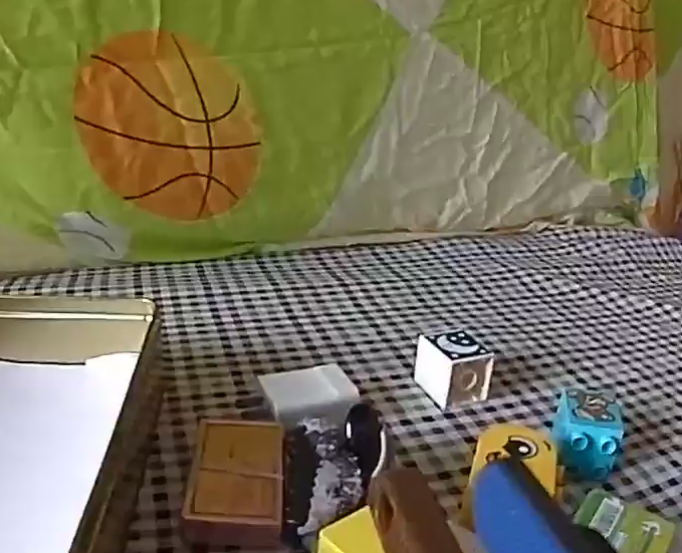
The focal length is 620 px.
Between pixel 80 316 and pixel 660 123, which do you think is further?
pixel 660 123

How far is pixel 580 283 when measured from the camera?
0.545 m

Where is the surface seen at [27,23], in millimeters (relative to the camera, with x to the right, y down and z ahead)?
(-227, -194, 389)

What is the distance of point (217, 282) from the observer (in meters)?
0.502

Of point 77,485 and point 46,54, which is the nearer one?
point 77,485

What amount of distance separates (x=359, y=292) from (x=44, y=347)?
25.4 cm

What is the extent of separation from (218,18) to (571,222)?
462 millimetres

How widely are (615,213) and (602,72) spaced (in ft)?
0.569

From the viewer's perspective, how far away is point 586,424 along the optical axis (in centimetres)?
28.4

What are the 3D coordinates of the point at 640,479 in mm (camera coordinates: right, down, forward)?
(164, 104, 288)

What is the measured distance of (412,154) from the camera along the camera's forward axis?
0.579 metres

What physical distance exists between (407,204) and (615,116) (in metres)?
0.311

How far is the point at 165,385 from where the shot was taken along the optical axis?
340 millimetres

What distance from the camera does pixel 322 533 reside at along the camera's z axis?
0.216 m

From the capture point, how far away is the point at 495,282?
0.540 metres

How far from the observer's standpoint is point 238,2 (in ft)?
1.505

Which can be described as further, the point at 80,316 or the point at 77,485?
the point at 80,316

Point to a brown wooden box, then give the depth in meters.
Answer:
(236, 485), 0.250 meters

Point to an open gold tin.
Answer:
(134, 407)
